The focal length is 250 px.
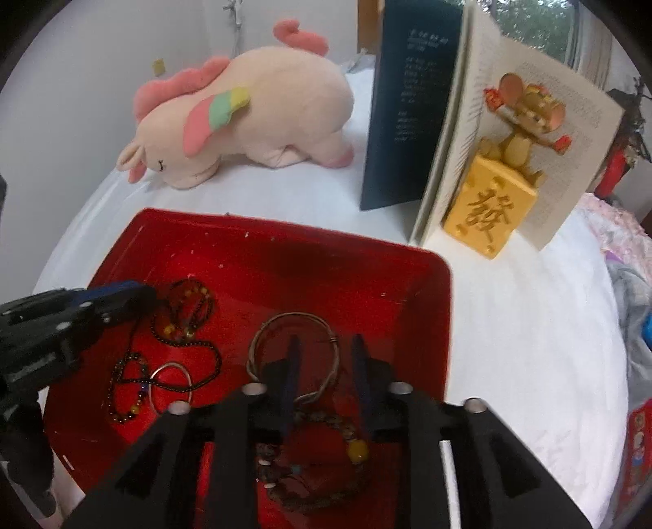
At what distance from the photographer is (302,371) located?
0.164m

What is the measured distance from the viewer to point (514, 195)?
0.156 meters

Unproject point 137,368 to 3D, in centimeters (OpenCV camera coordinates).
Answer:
(-16.3, 8.0, 16.2)

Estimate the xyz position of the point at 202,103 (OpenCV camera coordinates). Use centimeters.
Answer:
(-12.6, -17.8, 18.7)

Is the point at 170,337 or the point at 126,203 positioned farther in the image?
the point at 126,203

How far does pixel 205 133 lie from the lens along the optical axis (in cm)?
19.2

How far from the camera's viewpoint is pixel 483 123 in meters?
0.144

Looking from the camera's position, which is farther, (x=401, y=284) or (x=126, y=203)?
(x=126, y=203)

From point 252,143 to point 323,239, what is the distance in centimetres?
18.0

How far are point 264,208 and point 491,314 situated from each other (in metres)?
0.243

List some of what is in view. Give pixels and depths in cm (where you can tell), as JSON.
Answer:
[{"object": "yellow mouse figurine", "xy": [497, 195], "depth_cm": 16.7}, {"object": "pink plush unicorn", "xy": [245, 122], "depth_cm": 21.1}, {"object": "wire bangle", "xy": [294, 346]}, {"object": "red tray", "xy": [432, 309], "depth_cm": 13.0}, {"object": "brown bead bracelet", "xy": [326, 448]}, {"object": "standing open book", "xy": [408, 122], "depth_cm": 16.4}]

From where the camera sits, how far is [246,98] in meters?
0.186

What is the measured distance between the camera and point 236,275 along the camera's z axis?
210mm

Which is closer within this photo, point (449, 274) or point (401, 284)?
point (449, 274)

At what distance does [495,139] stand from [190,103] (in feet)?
0.985

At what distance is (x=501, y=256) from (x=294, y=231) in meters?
0.209

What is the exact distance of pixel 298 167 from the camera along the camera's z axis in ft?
0.960

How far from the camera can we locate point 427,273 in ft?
0.457
